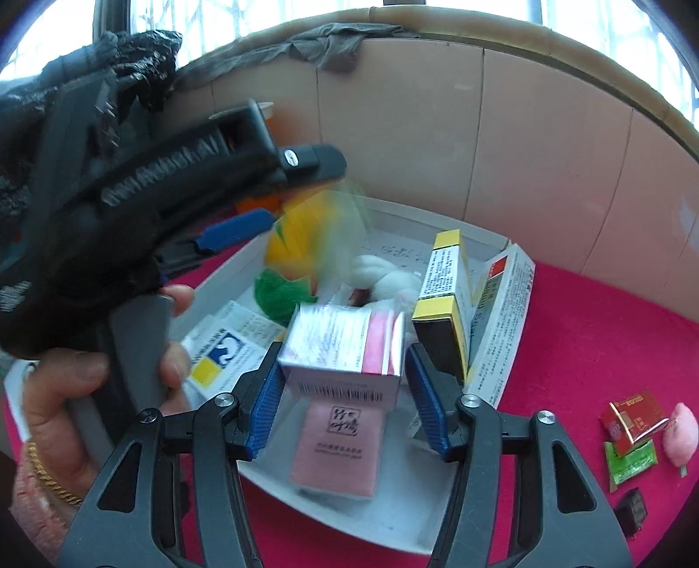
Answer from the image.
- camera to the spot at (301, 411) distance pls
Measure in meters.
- 0.182m
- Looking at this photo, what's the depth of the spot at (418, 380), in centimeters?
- 9.5cm
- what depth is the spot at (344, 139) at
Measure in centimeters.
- 31.0cm
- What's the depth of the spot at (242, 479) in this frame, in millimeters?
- 143mm
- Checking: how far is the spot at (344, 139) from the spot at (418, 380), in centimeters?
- 31.2cm
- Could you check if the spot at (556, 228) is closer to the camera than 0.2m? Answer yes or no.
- no
